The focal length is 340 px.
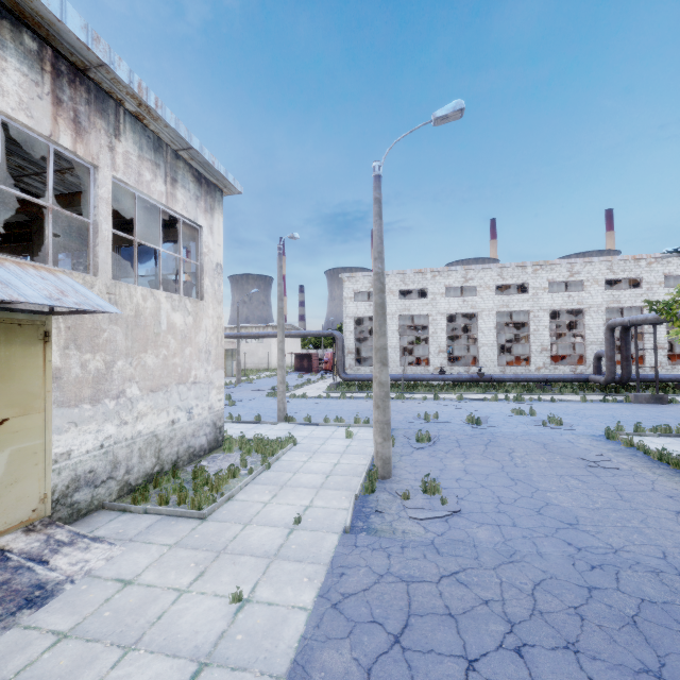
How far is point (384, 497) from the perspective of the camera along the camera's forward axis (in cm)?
809

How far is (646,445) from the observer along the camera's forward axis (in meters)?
11.1

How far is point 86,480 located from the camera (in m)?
7.55

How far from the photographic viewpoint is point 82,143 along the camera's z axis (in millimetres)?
7633

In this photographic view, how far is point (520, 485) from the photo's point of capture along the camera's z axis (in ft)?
29.0

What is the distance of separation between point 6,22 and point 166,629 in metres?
10.5

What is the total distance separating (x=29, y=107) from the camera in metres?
6.58

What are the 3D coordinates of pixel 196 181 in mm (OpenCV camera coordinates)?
(-4942, -5453, 11672)

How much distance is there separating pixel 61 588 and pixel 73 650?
150 centimetres

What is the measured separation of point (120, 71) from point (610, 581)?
13.9 meters

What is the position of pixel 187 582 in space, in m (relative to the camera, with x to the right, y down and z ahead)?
(-2.39, 3.80, 5.32)

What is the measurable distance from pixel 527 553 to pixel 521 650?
7.25 ft

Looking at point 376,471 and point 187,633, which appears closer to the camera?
point 187,633

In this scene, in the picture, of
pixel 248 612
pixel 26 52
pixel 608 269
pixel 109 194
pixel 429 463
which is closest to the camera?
pixel 248 612

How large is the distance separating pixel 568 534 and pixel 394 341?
27.6 metres

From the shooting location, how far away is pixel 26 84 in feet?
21.4

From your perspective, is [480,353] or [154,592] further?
[480,353]

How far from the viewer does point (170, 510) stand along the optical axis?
24.6 feet

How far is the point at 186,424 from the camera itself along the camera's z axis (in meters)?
10.9

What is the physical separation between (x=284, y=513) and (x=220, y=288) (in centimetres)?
867

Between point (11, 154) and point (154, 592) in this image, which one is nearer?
point (154, 592)

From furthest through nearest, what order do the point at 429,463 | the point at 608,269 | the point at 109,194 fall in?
the point at 608,269 > the point at 429,463 > the point at 109,194

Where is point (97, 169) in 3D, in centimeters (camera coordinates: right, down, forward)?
(-573, -402, 802)
